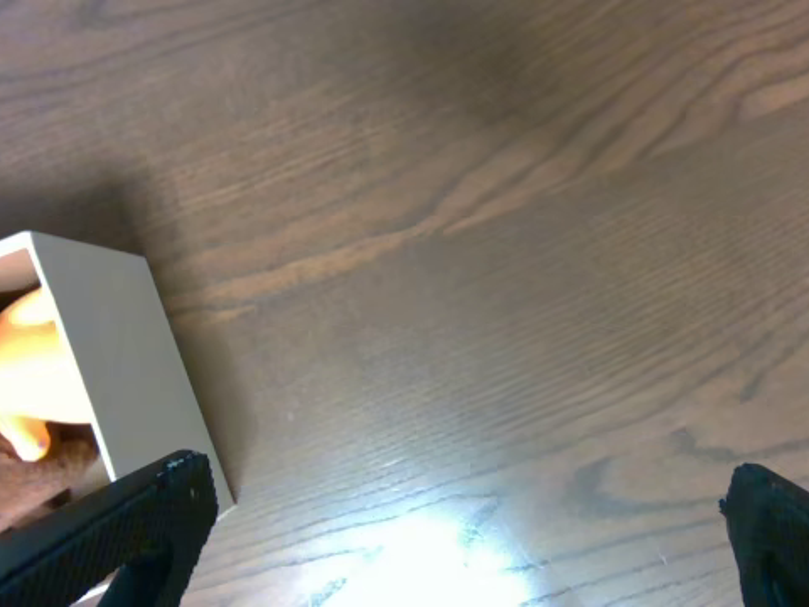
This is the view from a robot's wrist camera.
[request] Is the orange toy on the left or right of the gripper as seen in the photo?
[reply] left
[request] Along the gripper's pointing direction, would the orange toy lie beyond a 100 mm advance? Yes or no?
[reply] Yes.
